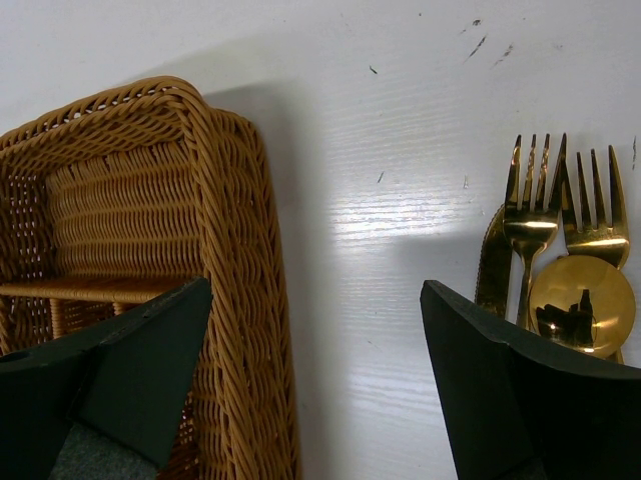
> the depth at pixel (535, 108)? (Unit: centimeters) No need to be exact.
18 cm
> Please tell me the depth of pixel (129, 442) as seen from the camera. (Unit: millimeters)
91 mm
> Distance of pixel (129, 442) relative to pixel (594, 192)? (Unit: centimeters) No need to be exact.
19 cm
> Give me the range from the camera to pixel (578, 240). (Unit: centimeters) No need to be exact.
18 cm
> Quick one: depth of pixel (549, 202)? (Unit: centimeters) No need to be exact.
18 cm
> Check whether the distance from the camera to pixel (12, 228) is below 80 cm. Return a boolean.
true
